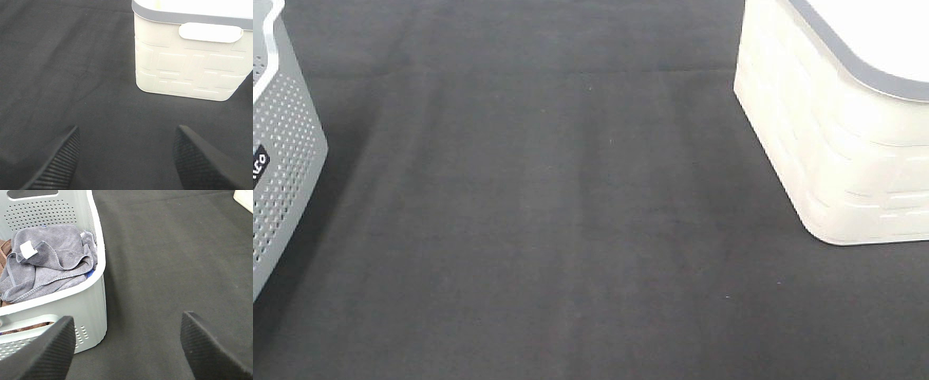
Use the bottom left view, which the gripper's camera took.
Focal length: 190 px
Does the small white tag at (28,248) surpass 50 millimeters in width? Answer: No
